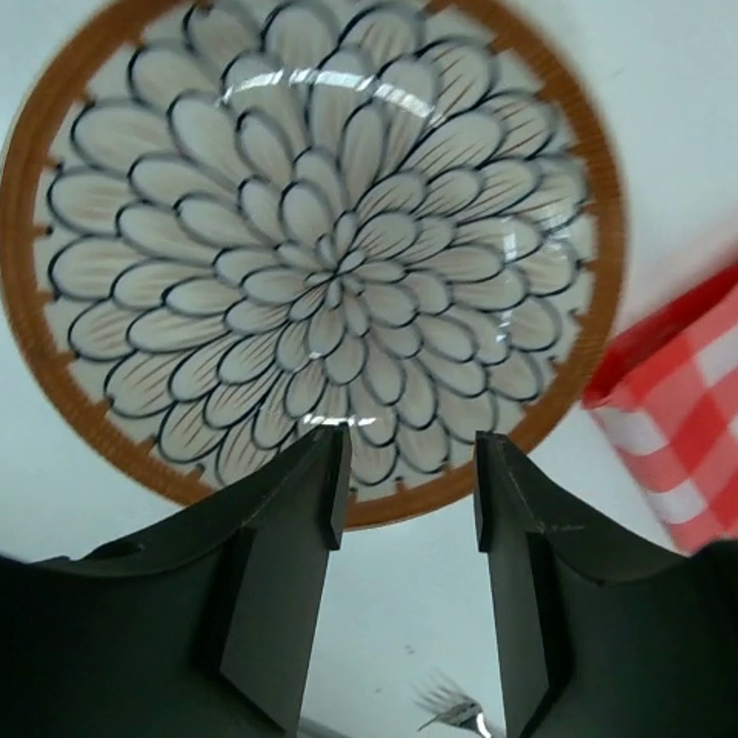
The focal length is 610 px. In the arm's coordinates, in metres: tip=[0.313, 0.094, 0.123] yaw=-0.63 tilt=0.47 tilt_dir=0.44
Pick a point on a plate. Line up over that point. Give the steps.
Plate: pixel (289, 216)
Where the gripper would land: (357, 304)
Error right in the picture ≈ -0.022 m
Error up in the picture ≈ 0.036 m
Picture right, in the arm's axes = (cos(yaw), sin(yaw)) = (cos(-0.63), sin(-0.63)) = (0.808, -0.589)
Picture up, in the arm's axes = (-sin(yaw), cos(yaw)) = (0.589, 0.808)
Move = error right × picture right + error up × picture up = -0.022 × (0.808, -0.589) + 0.036 × (0.589, 0.808) = (0.003, 0.042) m
Goal = tip + move = (0.313, 0.094) + (0.003, 0.042) = (0.316, 0.136) m
Distance to move = √(0.003² + 0.042²) = 0.042 m
Lined up to begin with (within 0.02 m)? 0.042 ≥ 0.02, so no
